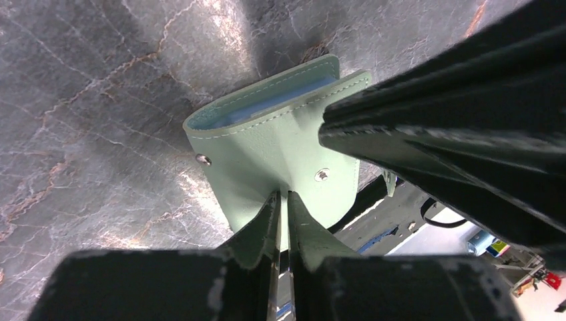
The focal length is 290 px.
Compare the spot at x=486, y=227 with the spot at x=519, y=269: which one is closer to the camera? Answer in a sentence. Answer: Between the spot at x=486, y=227 and the spot at x=519, y=269, the one closer to the camera is the spot at x=486, y=227.
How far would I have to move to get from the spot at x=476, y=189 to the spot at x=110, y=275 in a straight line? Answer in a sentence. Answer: The spot at x=476, y=189 and the spot at x=110, y=275 are 107mm apart.
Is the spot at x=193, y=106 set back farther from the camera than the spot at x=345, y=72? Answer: Nope
